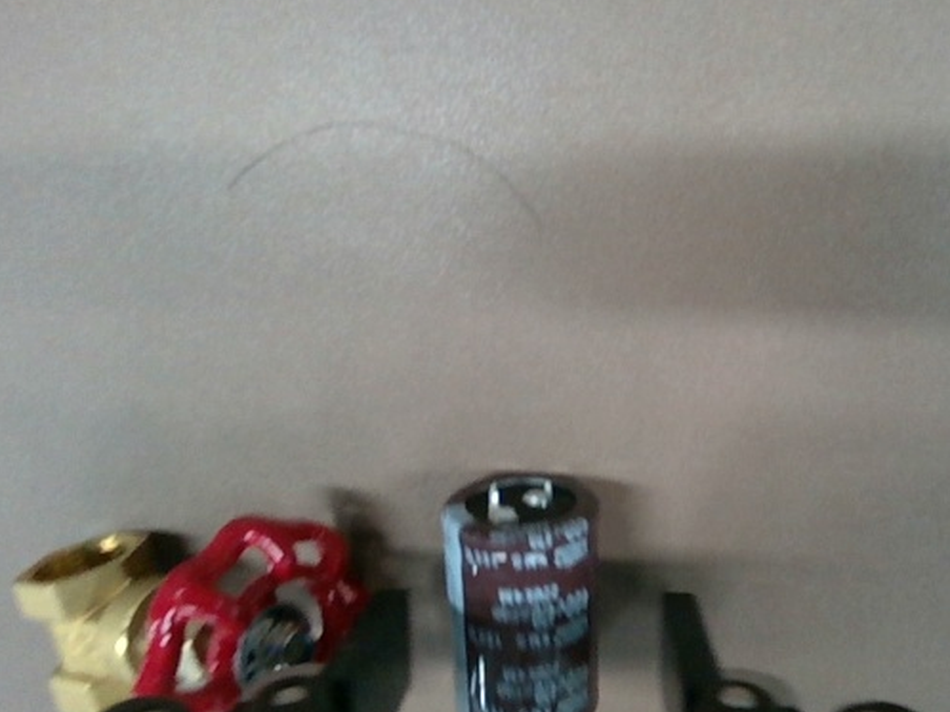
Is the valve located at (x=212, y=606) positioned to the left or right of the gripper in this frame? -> Left
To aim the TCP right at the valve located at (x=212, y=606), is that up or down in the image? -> Up
